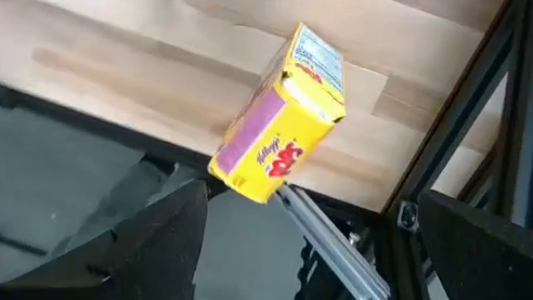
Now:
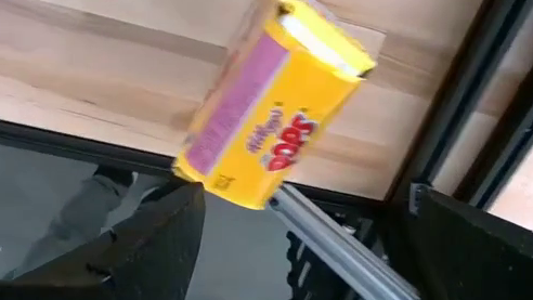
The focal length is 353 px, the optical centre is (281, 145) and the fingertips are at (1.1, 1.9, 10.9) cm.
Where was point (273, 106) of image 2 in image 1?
[274, 135]
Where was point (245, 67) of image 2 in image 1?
[259, 107]
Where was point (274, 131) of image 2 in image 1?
[274, 151]
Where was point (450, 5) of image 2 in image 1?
[444, 59]
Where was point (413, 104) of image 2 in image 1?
[409, 135]
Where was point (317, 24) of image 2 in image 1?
[309, 85]
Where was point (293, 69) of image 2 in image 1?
[287, 114]
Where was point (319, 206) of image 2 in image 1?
[323, 210]
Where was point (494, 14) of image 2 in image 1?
[478, 69]
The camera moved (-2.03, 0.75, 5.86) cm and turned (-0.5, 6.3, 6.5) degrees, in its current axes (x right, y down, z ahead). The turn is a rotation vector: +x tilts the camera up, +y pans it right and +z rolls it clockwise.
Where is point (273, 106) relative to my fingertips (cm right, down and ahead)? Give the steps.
Match in image 1: (274, 135)
Lens distortion: small
Corrected for the turn = (274, 135) rotated by (0.5, -6.3, -6.5) degrees = (234, 135)
Parallax in x = 234 - 273 = -39 px
Pixels from centre = 234 - 281 = -47 px
Depth = (focal length × move right - pixels from centre × move ahead) / parallax = (353 × (-2.03) - (-47) × 5.86) / (-39) = (-716.59 - (-275.42)) / (-39) = -441.17 / (-39) = 11.3 cm
Right of the camera = (x - centre x) × depth / focal length = (273 - 281) × 11.3 / 353 = -0.3 cm
Down from the camera = (y - centre y) × depth / focal length = (106 - 145) × 11.3 / 353 = -1.2 cm
From the fingertips = (right, down, depth) - fingertips = (-0.3, -1.2, 11.3) - (1.1, 1.9, 10.9) = (-1.4, -3.1, 0.4) cm
Between the fingers? no
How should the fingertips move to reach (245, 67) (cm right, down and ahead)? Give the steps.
Match in image 1: (259, 107)
Lens distortion: small
Corrected for the turn = (259, 107) rotated by (0.5, -6.3, -6.5) degrees = (215, 108)
Parallax in y = 108 - 67 = 41 px
Pixels from centre = 108 - 145 = -37 px
Depth = (focal length × move down - pixels from centre × move ahead) / parallax = (353 × 0.75 - (-37) × 5.86) / 41 = (264.75 - (-216.82)) / 41 = 481.57 / 41 = 11.7 cm
Right of the camera = (x - centre x) × depth / focal length = (245 - 281) × 11.7 / 353 = -1.2 cm
Down from the camera = (y - centre y) × depth / focal length = (67 - 145) × 11.7 / 353 = -2.6 cm
From the fingertips = (right, down, depth) - fingertips = (-1.2, -2.6, 11.7) - (1.1, 1.9, 10.9) = (-2.3, -4.5, 0.8) cm
Between the fingers? no
